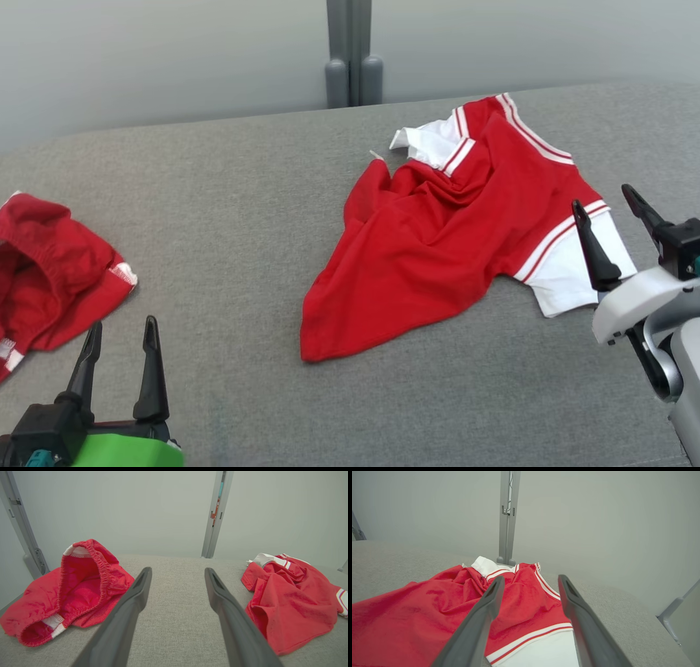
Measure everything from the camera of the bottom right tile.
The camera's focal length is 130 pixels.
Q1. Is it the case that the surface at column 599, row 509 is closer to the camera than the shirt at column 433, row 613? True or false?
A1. false

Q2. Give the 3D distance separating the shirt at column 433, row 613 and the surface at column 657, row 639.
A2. 17.9 in

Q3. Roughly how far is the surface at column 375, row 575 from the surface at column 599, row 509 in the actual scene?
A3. 30.3 in

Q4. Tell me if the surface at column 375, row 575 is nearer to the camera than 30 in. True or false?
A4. true

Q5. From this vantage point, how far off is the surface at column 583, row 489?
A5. 21.2 in

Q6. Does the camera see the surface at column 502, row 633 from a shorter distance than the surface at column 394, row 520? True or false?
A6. true

